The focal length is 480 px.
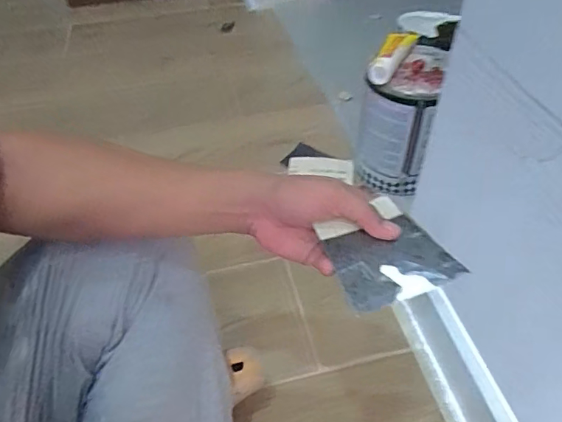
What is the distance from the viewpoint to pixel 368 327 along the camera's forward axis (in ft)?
2.221

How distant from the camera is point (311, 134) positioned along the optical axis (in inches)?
39.31

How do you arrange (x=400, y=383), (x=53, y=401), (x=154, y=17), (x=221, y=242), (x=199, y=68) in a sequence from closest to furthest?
1. (x=53, y=401)
2. (x=400, y=383)
3. (x=221, y=242)
4. (x=199, y=68)
5. (x=154, y=17)

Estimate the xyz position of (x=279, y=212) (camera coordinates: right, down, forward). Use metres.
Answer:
(-0.001, 0.001, 0.419)

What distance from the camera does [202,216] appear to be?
0.429 m

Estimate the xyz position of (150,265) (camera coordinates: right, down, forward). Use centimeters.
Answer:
(-12.0, 5.1, 44.0)

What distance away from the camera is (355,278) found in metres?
0.375

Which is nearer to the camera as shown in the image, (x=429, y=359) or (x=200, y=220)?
(x=200, y=220)

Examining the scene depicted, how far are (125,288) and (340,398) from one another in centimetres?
33.1

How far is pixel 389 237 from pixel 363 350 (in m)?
0.303

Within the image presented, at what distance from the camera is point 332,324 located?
2.269 feet

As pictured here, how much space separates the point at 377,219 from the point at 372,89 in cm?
39.6

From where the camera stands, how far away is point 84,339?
414 mm

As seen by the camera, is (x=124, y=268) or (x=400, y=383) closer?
(x=124, y=268)

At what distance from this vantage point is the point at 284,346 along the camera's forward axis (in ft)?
2.174

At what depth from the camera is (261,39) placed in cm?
136.3

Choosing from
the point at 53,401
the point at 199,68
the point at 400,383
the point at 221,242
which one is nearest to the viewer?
the point at 53,401

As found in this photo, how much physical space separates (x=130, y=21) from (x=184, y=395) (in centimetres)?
137.4

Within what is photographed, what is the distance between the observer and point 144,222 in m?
0.423

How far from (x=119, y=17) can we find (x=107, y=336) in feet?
4.570

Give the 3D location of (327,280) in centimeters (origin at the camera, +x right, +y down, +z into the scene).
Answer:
(7.3, 10.8, 73.6)

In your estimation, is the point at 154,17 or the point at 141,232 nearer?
the point at 141,232

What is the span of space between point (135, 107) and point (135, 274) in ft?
3.332
